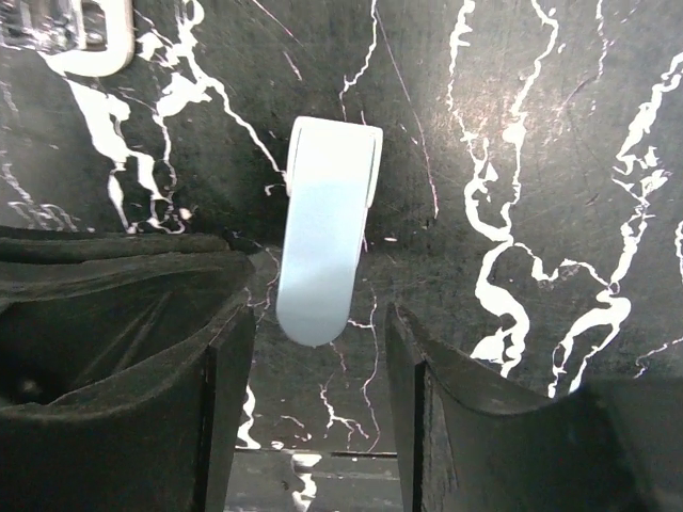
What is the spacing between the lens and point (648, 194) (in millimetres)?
164

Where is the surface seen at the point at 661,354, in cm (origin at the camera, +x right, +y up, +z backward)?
(14.2, -4.4, -20.3)

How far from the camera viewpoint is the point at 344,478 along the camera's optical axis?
0.27m

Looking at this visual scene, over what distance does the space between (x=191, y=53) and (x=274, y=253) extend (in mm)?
77

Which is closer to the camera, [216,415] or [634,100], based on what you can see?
[216,415]

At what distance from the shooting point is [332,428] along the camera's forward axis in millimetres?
242

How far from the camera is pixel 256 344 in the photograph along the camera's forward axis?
21.3 centimetres

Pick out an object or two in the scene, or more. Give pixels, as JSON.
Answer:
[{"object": "light blue stapler", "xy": [326, 224]}]

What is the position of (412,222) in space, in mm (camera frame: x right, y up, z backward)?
(27, 13, -175)

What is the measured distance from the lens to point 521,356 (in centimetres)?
20.7

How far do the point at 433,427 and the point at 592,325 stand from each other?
152 mm

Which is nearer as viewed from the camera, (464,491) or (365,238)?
(464,491)

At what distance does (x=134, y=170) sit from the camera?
0.17 meters

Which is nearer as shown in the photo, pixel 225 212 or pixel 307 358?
pixel 225 212

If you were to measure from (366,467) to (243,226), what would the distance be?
0.16 m

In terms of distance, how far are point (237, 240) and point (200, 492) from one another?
4.28 inches

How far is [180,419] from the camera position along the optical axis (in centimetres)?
8.0

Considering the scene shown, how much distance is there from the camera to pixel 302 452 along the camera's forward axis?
0.835 ft
